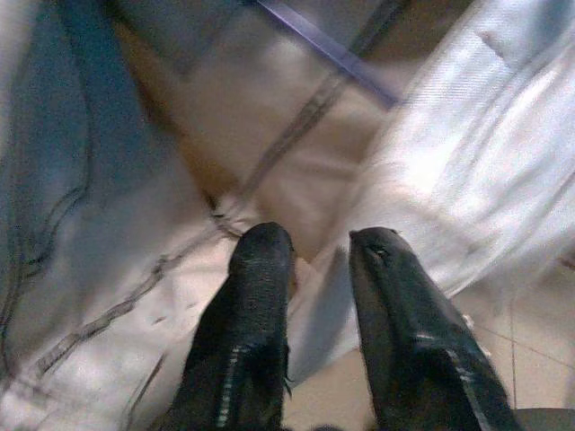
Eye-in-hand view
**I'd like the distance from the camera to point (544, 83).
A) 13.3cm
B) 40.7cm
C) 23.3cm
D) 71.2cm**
A) 13.3cm

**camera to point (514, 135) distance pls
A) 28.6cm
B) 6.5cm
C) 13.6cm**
C) 13.6cm

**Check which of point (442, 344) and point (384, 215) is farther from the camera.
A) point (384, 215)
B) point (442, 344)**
A) point (384, 215)

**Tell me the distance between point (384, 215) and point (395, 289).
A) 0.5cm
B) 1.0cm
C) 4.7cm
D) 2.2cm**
C) 4.7cm

